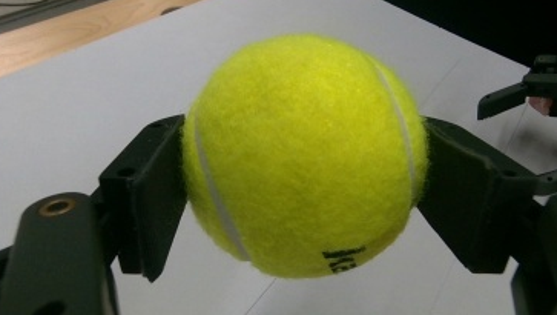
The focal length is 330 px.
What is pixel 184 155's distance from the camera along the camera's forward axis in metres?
0.094

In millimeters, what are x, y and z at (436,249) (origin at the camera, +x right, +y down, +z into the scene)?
(119, 69, 248)

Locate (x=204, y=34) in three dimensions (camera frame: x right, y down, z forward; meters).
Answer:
(-0.086, -0.143, 0.389)

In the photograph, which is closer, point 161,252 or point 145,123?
point 161,252

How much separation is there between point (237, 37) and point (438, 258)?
0.311 m

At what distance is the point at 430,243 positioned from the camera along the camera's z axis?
0.821 ft

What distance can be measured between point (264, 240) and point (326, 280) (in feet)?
0.498

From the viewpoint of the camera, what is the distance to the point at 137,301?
0.638 ft

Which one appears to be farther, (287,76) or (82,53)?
(82,53)

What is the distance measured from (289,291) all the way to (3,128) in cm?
25.6

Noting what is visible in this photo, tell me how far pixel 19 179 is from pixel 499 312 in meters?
0.349

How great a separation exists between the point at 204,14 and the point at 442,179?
397 millimetres

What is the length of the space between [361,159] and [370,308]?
0.557 feet

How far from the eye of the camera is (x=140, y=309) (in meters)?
0.192

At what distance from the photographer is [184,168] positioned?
0.095 metres

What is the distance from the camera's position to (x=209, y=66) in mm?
351

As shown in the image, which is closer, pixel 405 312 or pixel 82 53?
pixel 405 312

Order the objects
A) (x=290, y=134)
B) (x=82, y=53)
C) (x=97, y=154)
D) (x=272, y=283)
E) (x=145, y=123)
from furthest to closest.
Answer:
(x=82, y=53), (x=145, y=123), (x=97, y=154), (x=272, y=283), (x=290, y=134)

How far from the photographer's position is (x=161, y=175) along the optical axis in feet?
0.279

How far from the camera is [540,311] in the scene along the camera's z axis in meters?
0.065

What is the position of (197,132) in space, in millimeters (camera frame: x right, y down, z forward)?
(-21, -6, 88)

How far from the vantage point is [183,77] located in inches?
13.12

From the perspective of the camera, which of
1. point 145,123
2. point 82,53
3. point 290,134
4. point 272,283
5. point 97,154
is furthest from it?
point 82,53
